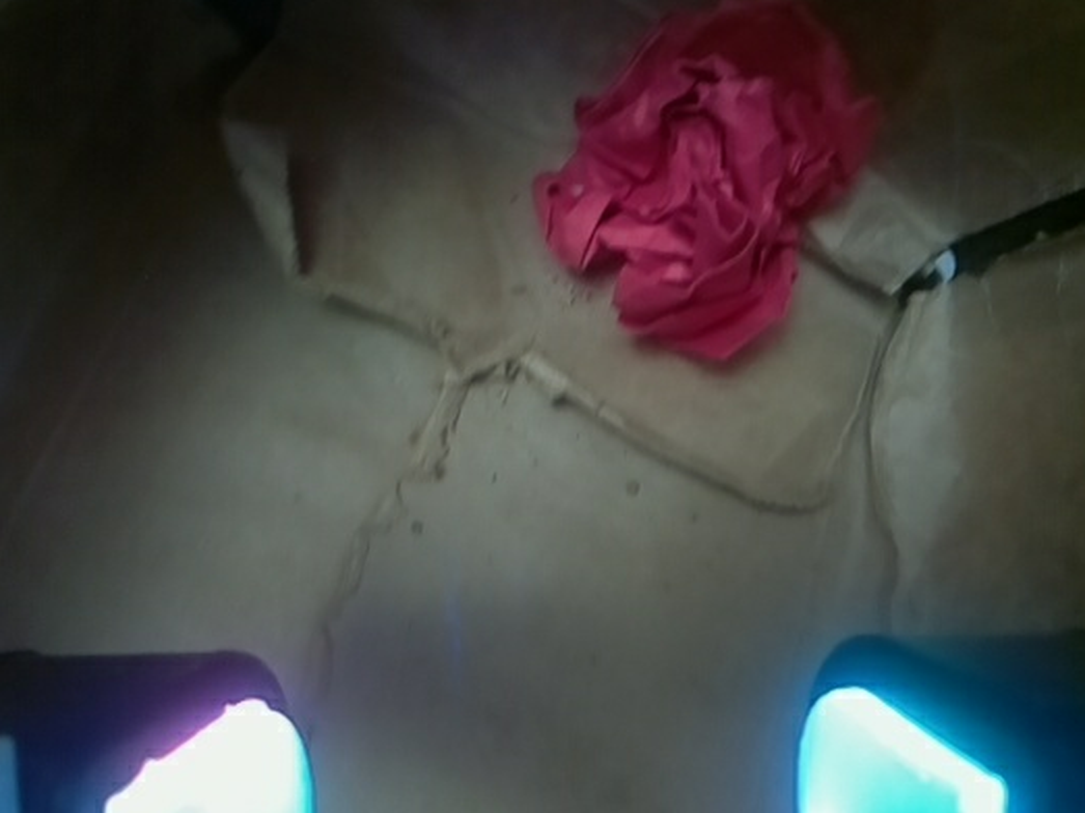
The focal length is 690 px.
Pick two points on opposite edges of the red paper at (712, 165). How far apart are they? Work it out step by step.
Actual size ~ 5.1 cm
Edges: (622, 73), (797, 253)
Size in pixels = sqrt((797 - 622)**2 + (253 - 73)**2) = 251 px
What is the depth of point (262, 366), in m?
0.145
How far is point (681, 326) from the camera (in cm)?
14.0
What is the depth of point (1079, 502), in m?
0.115
